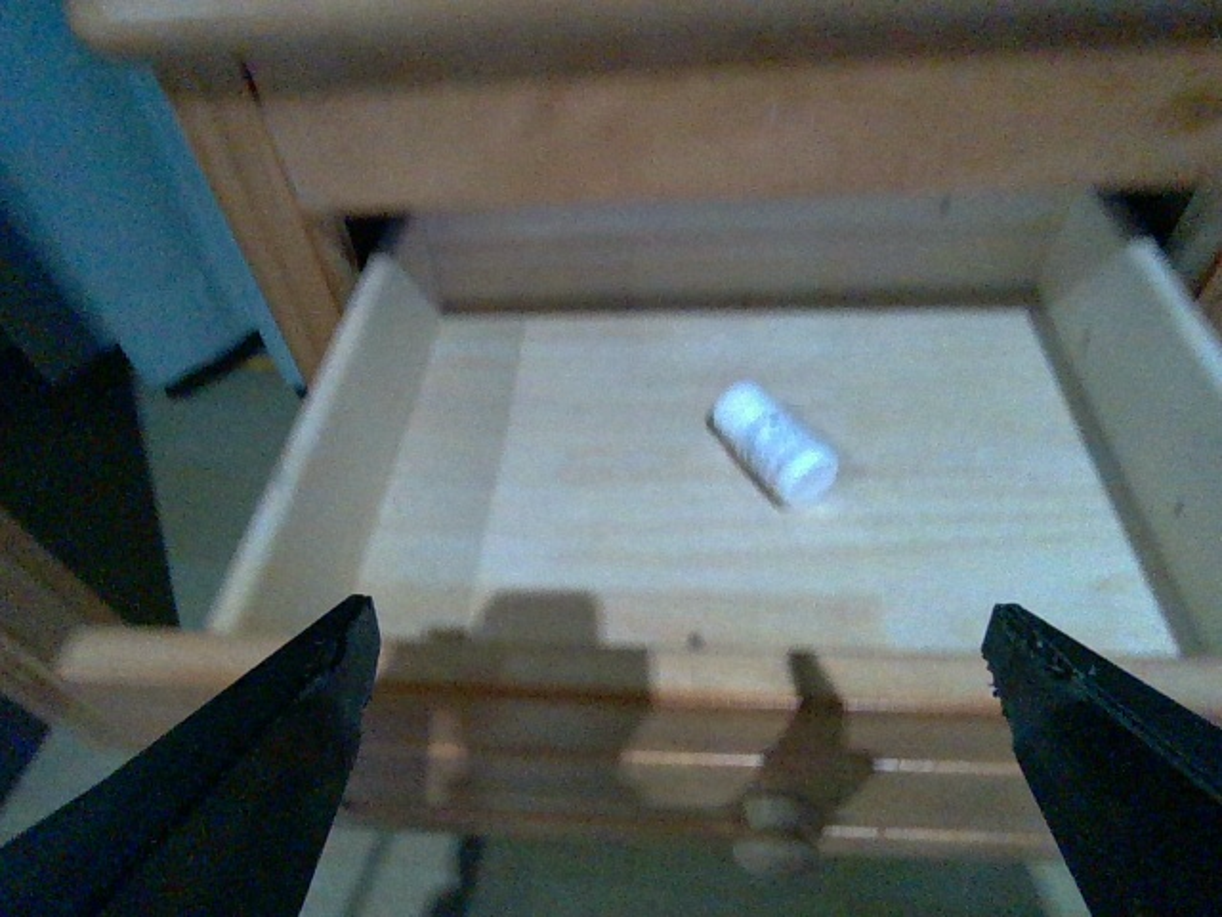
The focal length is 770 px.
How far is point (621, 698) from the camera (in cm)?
18.3
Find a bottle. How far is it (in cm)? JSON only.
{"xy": [776, 442], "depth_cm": 33.5}
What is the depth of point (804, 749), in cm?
19.7
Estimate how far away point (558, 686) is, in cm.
18.4
